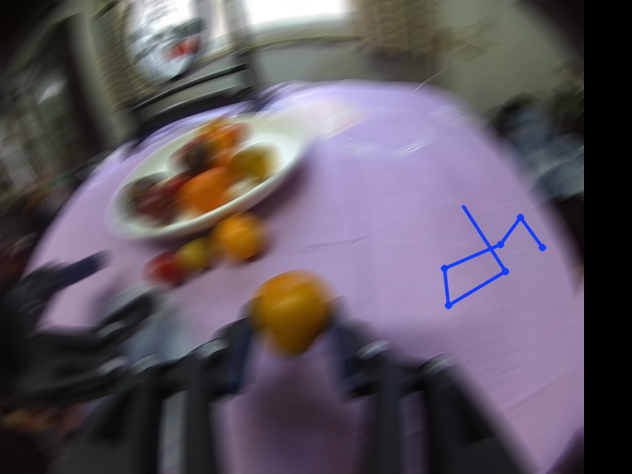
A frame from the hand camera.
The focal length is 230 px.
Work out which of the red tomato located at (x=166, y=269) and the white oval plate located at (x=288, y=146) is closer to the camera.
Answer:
The red tomato
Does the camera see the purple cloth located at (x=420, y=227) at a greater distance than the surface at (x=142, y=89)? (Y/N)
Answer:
N
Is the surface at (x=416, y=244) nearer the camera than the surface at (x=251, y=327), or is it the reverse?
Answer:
The surface at (x=251, y=327)
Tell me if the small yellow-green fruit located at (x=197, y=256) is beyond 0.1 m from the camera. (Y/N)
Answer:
Y
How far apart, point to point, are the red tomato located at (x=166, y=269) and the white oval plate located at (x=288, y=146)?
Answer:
0.196 m
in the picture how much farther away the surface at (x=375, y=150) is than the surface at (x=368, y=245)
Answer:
0.078 m
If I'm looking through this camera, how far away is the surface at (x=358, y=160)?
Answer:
0.238 m
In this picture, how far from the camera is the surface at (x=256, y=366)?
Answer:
0.123 m
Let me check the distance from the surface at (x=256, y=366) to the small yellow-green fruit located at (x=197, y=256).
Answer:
0.095 m
